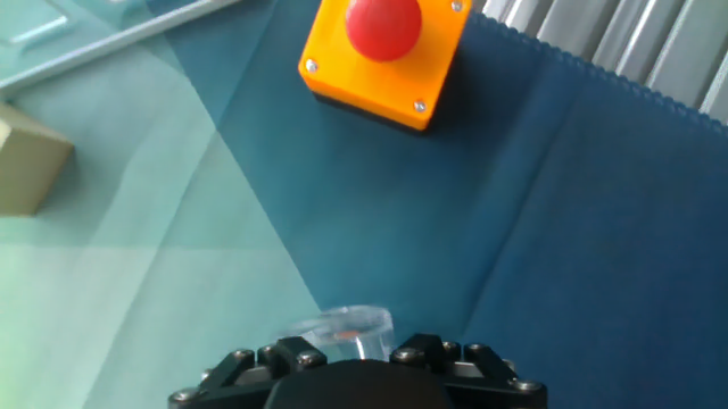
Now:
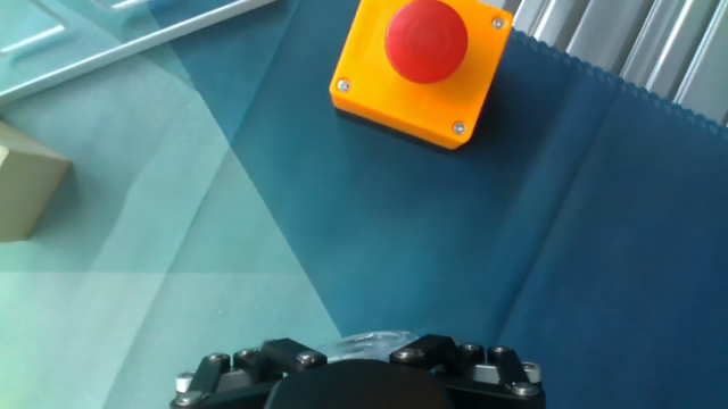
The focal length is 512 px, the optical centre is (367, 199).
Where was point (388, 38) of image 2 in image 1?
[349, 17]
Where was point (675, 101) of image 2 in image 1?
[645, 86]
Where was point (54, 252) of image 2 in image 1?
[55, 227]
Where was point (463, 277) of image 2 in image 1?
[436, 254]
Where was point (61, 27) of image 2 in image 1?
[65, 19]
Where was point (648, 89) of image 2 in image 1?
[618, 73]
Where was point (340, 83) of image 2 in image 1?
[308, 63]
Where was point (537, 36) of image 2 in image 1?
[508, 23]
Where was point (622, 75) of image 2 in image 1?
[593, 61]
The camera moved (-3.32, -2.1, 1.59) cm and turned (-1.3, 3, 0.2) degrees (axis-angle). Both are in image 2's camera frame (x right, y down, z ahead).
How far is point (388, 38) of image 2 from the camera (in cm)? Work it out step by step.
Same point in image 1: (349, 17)
Lens distortion: small
With the camera's turn undone = (349, 17) rotated by (1.3, -3, -0.2) degrees = (321, 3)
Parallax in x = 321 - 388 = -67 px
Pixels from centre = 321 - 367 = -46 px
Depth = (focal length * move right - pixels from centre * move ahead) / parallax = (512 * (-3.32) - (-46) * 1.59) / (-67) = (-1699.84 - (-73.14)) / (-67) = -1626.7 / (-67) = 24.3 cm
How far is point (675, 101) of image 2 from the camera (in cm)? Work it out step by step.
Same point in image 1: (645, 86)
Lens distortion: small
With the camera's turn undone = (645, 86) rotated by (1.3, -3, -0.2) degrees = (612, 76)
Parallax in x = 612 - 675 = -63 px
Pixels from centre = 612 - 367 = 245 px
Depth = (focal length * move right - pixels from centre * move ahead) / parallax = (512 * (-3.32) - 245 * 1.59) / (-63) = (-1699.84 - 389.55) / (-63) = -2089.39 / (-63) = 33.2 cm
